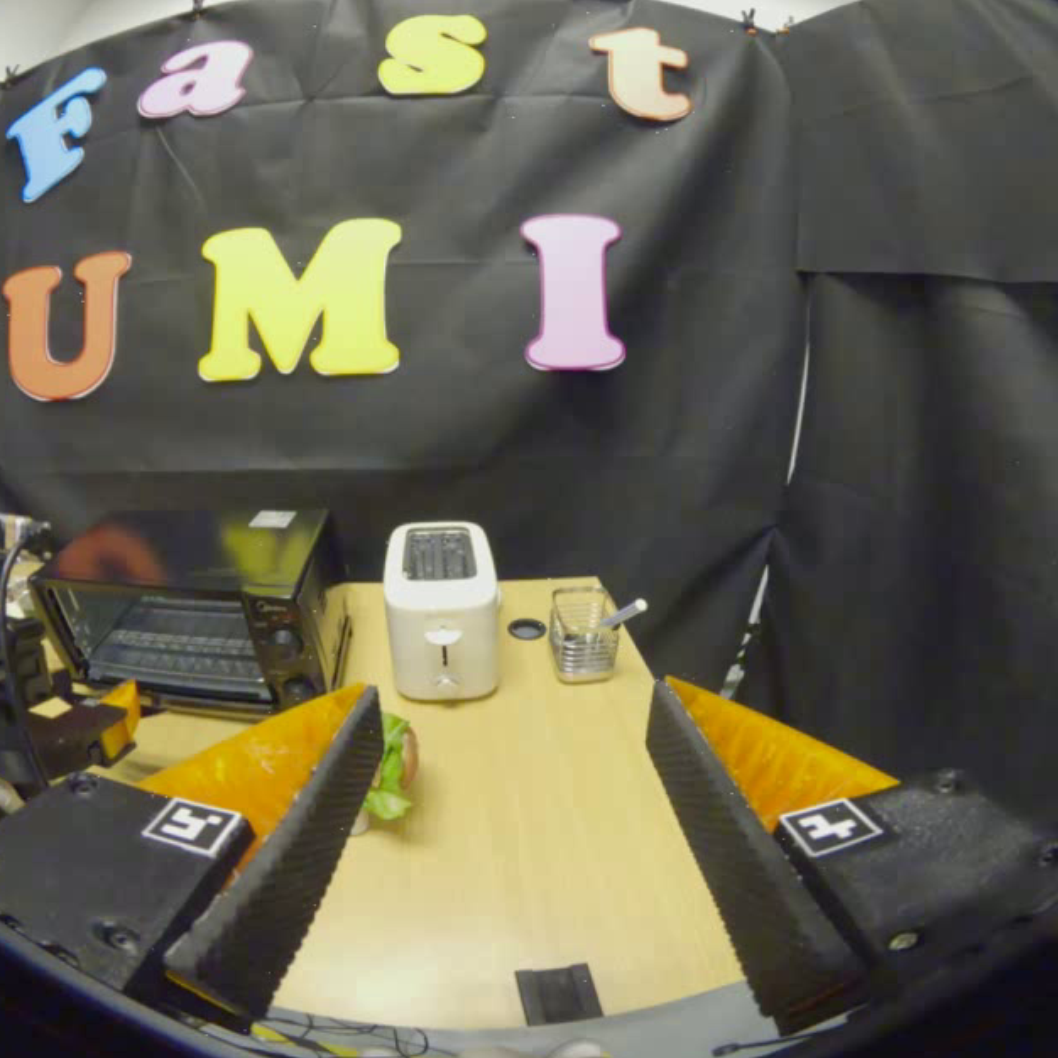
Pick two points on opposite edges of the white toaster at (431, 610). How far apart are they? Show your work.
True span ≈ 11.6 cm
Edges: (386, 610), (497, 610)
Span in the image = 497 - 386 = 111 px
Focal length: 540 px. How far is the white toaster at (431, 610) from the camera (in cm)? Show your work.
Depth = focal length × true span / span in the image = 540 × 11.6 / 111 = 56.4 cm
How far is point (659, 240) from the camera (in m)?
0.80
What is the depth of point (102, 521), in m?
0.59
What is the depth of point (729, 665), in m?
1.07
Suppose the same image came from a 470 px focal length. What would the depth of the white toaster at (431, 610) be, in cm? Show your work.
Depth = focal length × true span / span in the image = 470 × 11.6 / 111 = 49.1 cm
